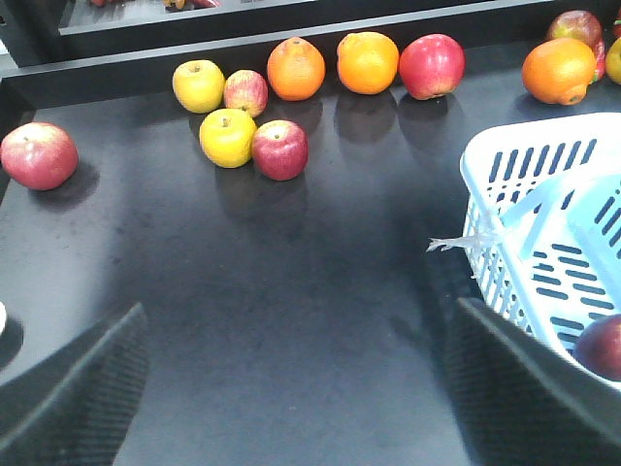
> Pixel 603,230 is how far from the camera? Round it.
Relative to the camera, pixel 603,230 sits at a depth of 21 inches.
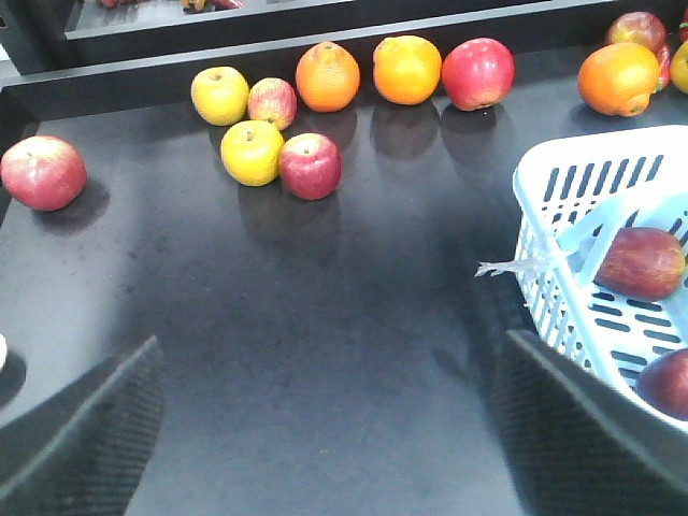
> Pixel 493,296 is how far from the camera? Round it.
Relative to the camera, pixel 493,296 sits at a depth of 22 inches.
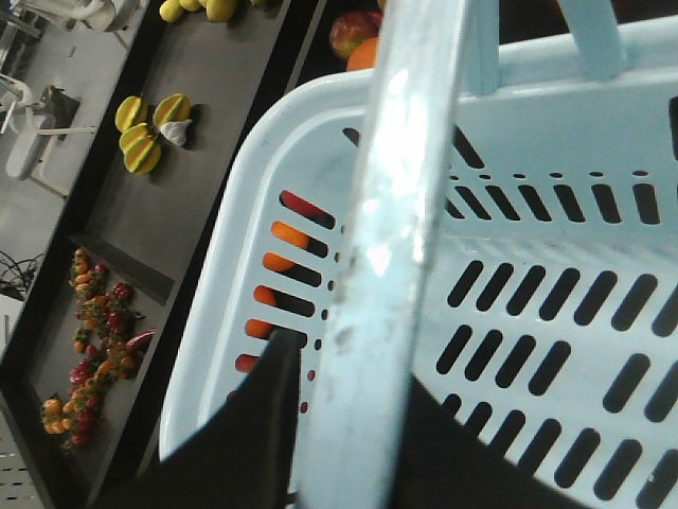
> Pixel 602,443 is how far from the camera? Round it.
Relative to the camera, pixel 602,443 sits at a depth of 10 inches.
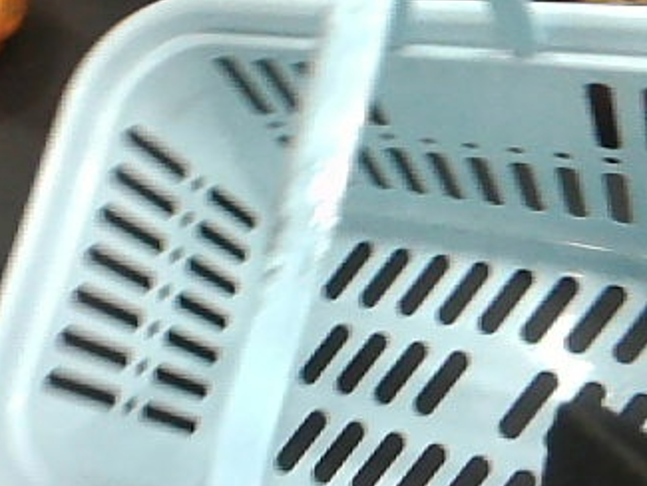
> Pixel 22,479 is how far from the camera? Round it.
Relative to the camera, pixel 22,479 sits at a depth of 12 inches.
